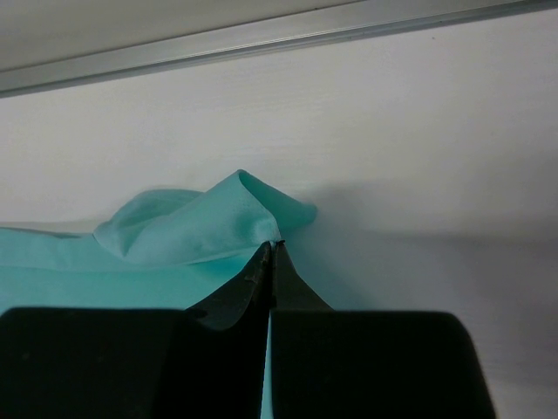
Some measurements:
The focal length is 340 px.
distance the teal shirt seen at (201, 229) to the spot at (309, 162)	86 millimetres
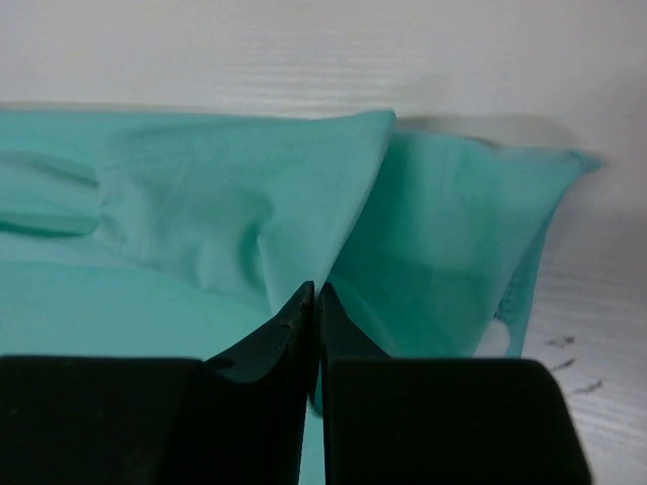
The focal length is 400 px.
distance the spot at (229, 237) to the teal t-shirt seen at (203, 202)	22 millimetres
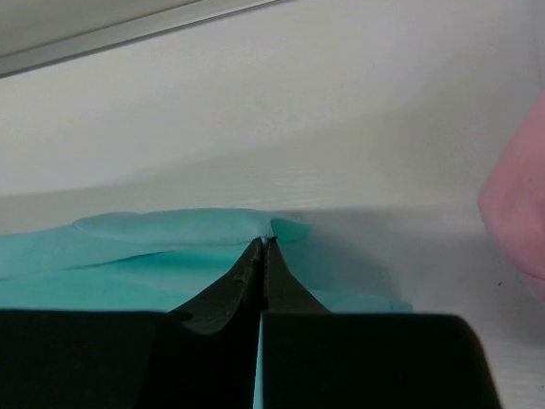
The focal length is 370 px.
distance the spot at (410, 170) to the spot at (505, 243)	126 millimetres
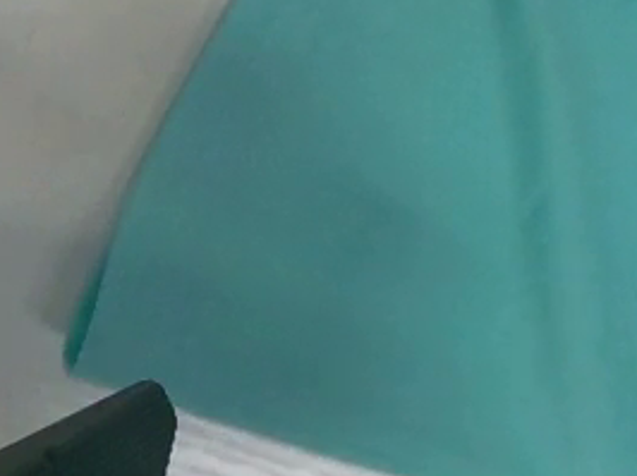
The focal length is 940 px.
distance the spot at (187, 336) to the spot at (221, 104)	55 millimetres
